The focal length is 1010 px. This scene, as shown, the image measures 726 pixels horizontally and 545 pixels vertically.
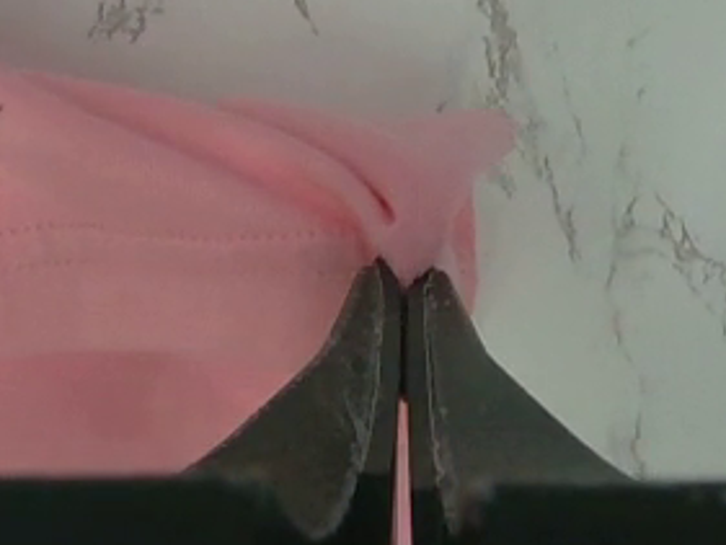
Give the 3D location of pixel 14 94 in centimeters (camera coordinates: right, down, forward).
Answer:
(-7.1, -3.6, 20.5)

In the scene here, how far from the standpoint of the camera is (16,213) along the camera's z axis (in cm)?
21.3

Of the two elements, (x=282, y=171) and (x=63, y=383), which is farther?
(x=63, y=383)

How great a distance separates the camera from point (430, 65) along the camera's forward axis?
0.899 feet

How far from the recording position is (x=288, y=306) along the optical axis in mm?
228

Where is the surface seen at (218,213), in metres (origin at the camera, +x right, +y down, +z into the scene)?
(-0.031, -0.013, 0.217)

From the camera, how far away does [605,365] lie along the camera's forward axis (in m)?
0.300

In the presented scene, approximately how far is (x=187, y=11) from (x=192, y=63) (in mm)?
13

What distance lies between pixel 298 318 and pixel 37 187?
0.062 m

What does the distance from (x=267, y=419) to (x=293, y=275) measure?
131mm

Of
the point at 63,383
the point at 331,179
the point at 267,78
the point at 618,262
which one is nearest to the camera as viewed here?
the point at 331,179

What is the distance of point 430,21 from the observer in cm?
27.3

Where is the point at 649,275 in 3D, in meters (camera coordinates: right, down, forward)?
(0.087, 0.001, 0.302)

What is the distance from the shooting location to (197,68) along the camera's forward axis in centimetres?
25.4

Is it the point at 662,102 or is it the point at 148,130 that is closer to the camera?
the point at 148,130

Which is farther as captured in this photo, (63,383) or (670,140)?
(670,140)

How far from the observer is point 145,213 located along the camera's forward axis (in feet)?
0.708

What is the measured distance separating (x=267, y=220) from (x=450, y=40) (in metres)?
0.091

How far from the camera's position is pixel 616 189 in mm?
296

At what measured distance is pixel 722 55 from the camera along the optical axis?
1.001 feet

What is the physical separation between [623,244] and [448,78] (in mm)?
74

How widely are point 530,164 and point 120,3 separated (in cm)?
12.1

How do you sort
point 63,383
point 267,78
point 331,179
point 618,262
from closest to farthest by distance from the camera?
1. point 331,179
2. point 63,383
3. point 267,78
4. point 618,262
